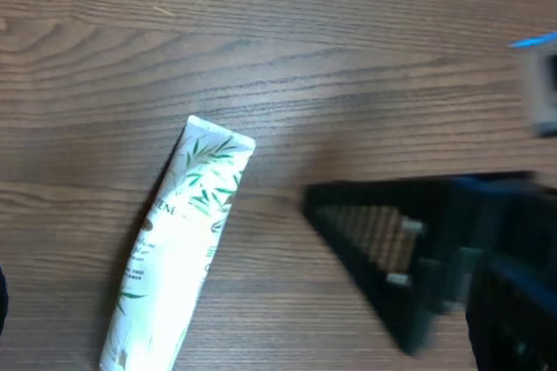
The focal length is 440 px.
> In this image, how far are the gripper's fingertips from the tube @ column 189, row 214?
About 202 mm.
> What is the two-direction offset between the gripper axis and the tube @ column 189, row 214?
Left by 28 mm, then down by 108 mm.
